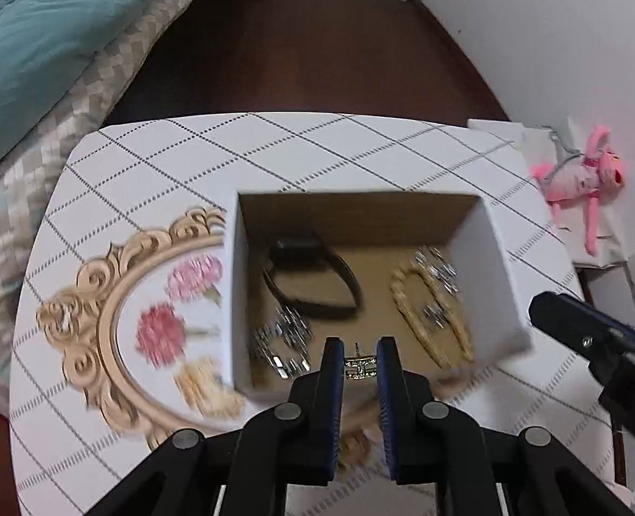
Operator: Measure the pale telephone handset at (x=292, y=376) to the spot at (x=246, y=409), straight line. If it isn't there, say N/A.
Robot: N/A
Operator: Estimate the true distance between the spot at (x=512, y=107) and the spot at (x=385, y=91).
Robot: 46.9 centimeters
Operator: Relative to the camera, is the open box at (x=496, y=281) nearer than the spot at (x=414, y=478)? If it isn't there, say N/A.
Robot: No
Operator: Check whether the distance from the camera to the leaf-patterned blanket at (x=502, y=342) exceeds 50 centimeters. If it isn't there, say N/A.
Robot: N/A
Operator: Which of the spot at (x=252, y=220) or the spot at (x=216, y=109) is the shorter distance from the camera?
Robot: The spot at (x=252, y=220)
